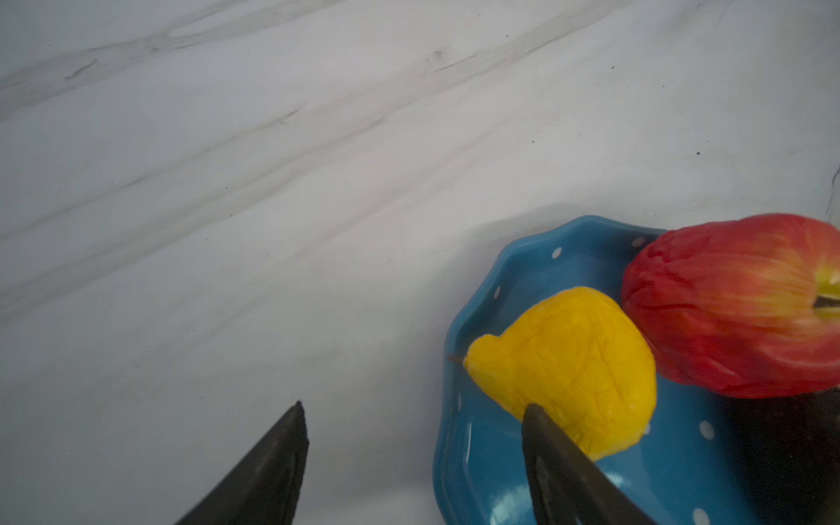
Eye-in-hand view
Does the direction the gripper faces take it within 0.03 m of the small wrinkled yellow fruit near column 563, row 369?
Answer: Nope.
